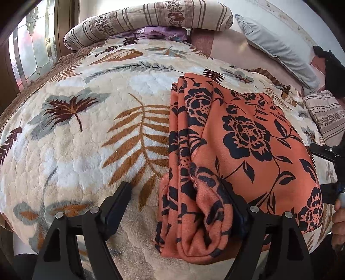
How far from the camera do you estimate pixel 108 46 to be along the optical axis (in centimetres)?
37.4

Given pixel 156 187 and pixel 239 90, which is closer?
pixel 156 187

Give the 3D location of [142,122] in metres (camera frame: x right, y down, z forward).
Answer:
(-0.039, -0.033, 0.165)

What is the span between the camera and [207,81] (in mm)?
175

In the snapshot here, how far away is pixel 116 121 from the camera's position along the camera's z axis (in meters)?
0.16

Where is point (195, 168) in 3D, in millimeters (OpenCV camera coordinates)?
(17, 14, 92)

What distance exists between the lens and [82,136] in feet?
0.45

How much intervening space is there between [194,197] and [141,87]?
213 millimetres

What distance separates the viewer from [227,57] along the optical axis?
18.21 inches

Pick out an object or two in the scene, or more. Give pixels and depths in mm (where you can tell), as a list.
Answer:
- cream leaf-patterned blanket (86,133): 140 mm
- stained-glass window (32,54)
- purple cloth (159,32)
- striped bolster (148,22)
- grey pillow (278,49)

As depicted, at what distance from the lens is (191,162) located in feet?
0.32

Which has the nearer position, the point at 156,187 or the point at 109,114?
the point at 156,187

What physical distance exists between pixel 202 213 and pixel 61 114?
226mm

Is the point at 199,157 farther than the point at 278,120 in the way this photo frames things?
No

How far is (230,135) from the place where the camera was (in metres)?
0.12

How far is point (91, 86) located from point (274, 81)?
28.90 inches

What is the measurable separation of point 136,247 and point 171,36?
0.63 meters

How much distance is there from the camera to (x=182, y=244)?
70mm
